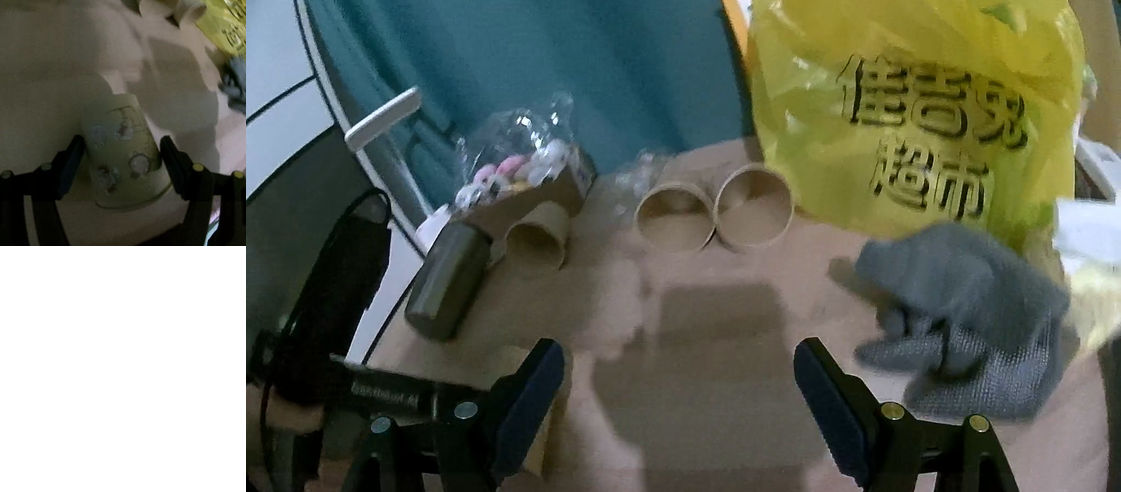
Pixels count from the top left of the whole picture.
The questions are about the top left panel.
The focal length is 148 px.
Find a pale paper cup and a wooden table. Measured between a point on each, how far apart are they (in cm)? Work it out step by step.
Pale paper cup: at (122, 148), depth ≈ 9.3 cm
Wooden table: at (31, 62), depth ≈ 14.2 cm
Offset in the image plane ≈ 13.0 cm
Depth offset = 14.2 - 9.3 = 4.9 cm
Distance = √(offset in the image plane² + depth offset²) = √(13.0² + 4.9²) = 13.9 cm
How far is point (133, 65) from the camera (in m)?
0.19
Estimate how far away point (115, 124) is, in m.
0.10
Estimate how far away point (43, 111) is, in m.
0.14
